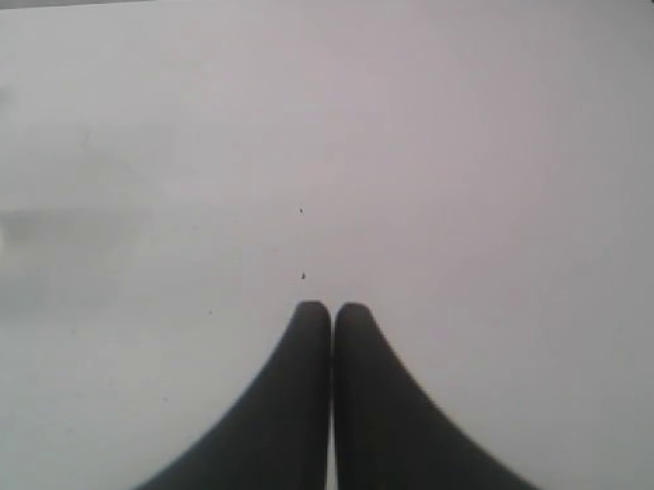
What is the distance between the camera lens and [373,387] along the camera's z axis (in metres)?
0.088

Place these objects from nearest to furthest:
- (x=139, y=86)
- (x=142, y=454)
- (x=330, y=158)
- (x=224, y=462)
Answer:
(x=224, y=462)
(x=142, y=454)
(x=330, y=158)
(x=139, y=86)

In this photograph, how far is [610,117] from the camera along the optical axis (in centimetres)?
40.1

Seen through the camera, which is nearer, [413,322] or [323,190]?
[413,322]

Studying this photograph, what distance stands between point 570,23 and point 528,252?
0.295 meters

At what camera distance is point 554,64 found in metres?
0.463

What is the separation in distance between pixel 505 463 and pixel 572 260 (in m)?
0.115

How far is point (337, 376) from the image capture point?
97 mm

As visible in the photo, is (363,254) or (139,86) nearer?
(363,254)

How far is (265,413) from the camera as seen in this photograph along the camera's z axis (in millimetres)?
81

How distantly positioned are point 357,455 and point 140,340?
0.766 ft

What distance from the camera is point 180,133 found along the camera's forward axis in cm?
43.1

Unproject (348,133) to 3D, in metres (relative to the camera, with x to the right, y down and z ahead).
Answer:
(0.014, -0.074, 0.413)

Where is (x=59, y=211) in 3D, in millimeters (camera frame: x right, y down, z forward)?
(-156, -20, 372)

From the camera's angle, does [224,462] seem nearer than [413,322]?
Yes

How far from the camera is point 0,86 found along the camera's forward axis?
51.2 centimetres

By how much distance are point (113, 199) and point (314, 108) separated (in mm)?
152

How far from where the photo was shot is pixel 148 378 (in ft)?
0.895

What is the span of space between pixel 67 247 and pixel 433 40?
33.1 centimetres

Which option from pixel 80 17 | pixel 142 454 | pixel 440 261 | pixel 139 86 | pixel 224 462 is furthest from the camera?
pixel 80 17

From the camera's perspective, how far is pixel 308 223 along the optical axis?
34.4 cm

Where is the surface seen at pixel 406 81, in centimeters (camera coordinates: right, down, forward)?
(5.9, -12.1, 46.4)

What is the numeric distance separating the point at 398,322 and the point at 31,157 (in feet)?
0.923
